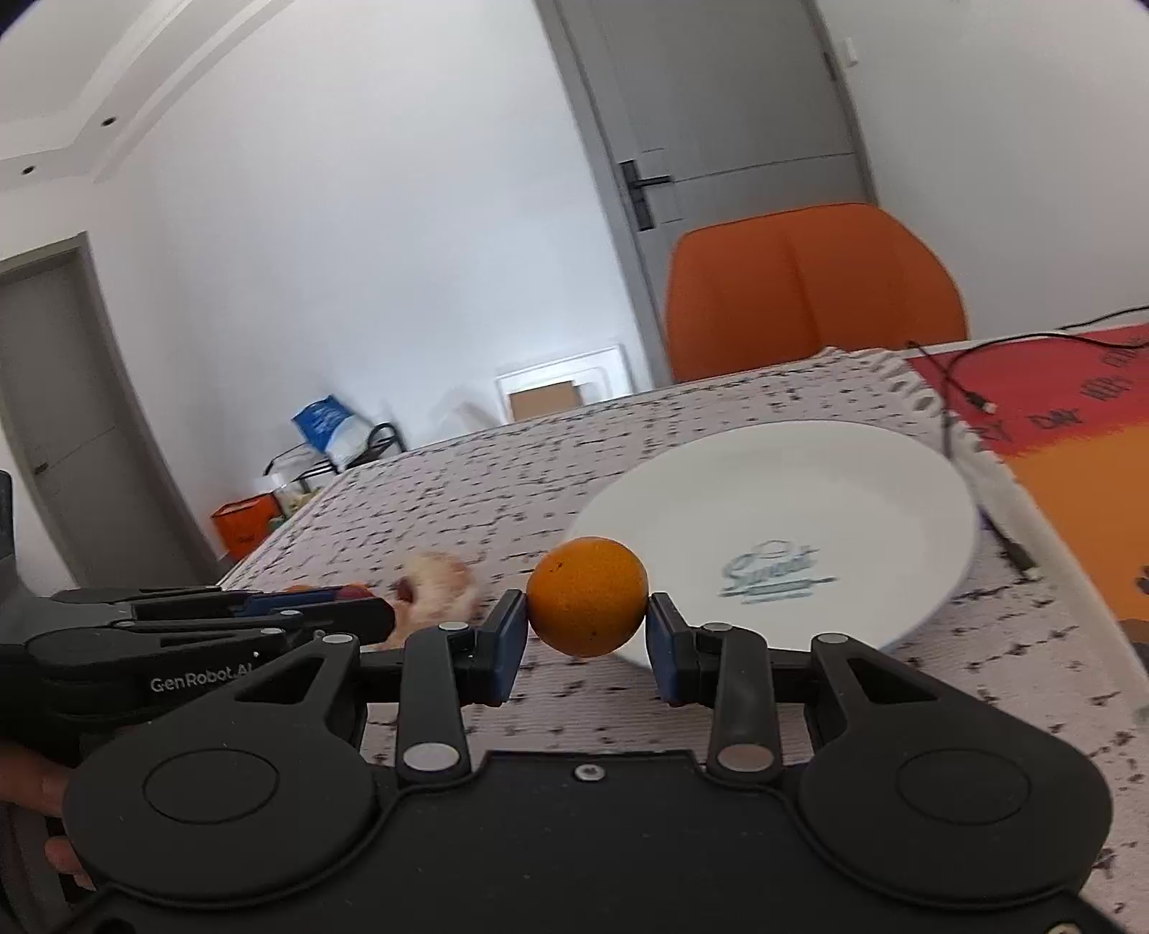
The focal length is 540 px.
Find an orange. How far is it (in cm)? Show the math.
Pixel: (588, 588)
Opposite edges: (587, 537), (587, 657)
Apparent span = 657 - 537 = 120 px
True span ≈ 3.3 cm
Depth = focal length * true span / apparent span = 540 * 3.3 / 120 = 14.8 cm
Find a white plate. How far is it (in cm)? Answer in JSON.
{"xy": [791, 533], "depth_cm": 27.9}
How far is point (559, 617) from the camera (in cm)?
13.4
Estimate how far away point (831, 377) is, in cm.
45.3
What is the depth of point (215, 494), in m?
2.381
